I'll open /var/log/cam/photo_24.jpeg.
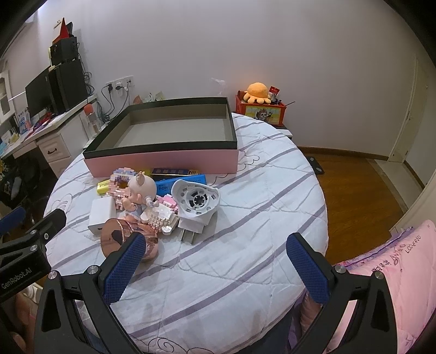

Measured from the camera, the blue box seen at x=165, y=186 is 0.230 metres away.
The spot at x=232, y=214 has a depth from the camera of 0.217 metres.
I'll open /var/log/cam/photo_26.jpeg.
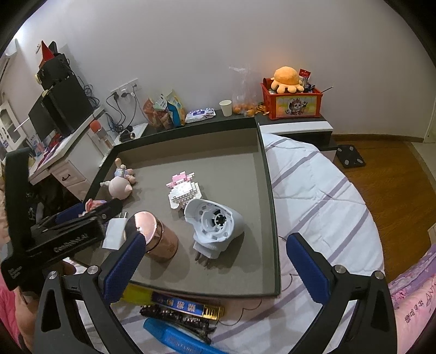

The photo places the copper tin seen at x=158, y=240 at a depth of 0.160 metres.
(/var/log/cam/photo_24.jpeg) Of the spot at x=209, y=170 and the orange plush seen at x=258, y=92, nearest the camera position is the spot at x=209, y=170.
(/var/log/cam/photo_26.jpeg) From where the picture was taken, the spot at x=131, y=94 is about 0.924 metres away.
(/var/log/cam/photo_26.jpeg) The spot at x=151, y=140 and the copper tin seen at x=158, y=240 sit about 0.196 metres from each other.
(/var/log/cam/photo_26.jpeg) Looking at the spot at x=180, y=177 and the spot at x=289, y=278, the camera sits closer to the spot at x=289, y=278.
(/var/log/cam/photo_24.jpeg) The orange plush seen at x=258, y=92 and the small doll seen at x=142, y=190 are 1.062 metres apart.
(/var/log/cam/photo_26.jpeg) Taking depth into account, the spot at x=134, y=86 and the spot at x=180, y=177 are 1.065 metres apart.
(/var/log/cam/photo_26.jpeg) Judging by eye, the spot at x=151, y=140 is 0.285 metres from the camera.
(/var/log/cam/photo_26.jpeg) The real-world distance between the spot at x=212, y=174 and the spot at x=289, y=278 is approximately 0.184 metres.
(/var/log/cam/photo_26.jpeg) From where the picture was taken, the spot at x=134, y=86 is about 0.898 metres away.
